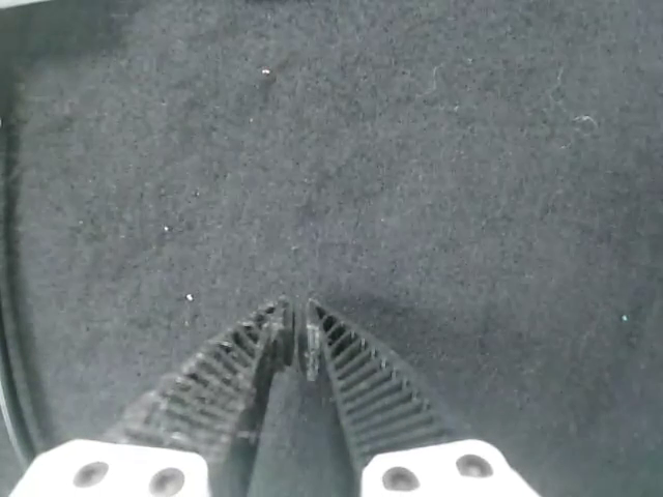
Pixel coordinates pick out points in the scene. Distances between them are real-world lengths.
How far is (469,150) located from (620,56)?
57 millimetres

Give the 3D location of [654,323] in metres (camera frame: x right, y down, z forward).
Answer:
(0.096, 0.024, 0.138)

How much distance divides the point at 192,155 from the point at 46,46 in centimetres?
5.7

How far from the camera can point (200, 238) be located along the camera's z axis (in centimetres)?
14.0

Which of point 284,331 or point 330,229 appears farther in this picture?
point 330,229

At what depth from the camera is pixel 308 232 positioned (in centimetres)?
14.1

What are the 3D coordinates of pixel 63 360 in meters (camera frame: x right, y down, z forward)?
(-0.076, 0.034, 0.136)

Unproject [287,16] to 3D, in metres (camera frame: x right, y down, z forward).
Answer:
(-0.012, -0.070, 0.146)

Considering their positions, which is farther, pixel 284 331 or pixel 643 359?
pixel 643 359

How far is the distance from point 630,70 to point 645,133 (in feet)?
0.066

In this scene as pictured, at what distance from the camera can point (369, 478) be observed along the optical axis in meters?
0.074

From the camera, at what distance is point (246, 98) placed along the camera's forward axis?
0.144 meters

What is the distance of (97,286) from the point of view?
13.9 centimetres

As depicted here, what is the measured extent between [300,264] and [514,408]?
73 millimetres

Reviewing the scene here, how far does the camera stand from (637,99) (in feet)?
0.477

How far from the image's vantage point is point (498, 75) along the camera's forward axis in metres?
0.145

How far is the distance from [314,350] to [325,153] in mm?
60

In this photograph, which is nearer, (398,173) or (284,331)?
(284,331)

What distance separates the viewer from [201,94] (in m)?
0.144

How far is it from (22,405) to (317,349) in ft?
0.295

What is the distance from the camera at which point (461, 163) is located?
5.63 inches
